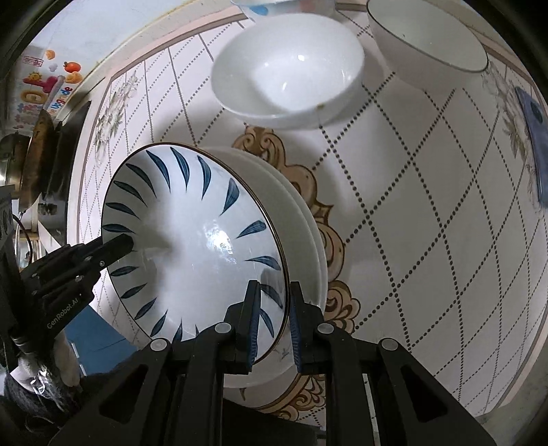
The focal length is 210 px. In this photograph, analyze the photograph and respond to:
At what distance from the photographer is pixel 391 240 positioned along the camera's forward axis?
14.5cm

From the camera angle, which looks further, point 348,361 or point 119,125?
point 119,125

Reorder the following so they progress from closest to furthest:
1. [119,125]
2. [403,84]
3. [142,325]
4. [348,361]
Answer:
[348,361] → [403,84] → [142,325] → [119,125]

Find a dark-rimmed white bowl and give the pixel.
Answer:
(428, 38)

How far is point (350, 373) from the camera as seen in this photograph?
0.051 meters

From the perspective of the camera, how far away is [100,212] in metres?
0.265

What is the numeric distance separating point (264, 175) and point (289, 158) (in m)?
0.045

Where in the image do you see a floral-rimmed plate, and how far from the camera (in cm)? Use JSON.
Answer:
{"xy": [309, 241], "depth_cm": 13.3}

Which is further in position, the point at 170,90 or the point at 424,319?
the point at 170,90

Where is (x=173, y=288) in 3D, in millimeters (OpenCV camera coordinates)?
(-91, 51, 173)

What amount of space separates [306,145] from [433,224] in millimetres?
124

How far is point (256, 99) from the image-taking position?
0.568 ft

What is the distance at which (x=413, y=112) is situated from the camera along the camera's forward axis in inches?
5.14

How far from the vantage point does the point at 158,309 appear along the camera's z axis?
0.562 ft

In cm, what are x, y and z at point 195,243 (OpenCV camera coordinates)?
(-6.3, 0.9, 16.3)

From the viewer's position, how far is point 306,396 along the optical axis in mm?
169

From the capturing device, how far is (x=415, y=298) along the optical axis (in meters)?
0.138

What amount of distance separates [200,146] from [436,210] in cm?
22.6

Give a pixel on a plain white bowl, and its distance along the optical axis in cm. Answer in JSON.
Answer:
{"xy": [287, 66], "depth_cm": 16.3}

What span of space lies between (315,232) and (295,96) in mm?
126
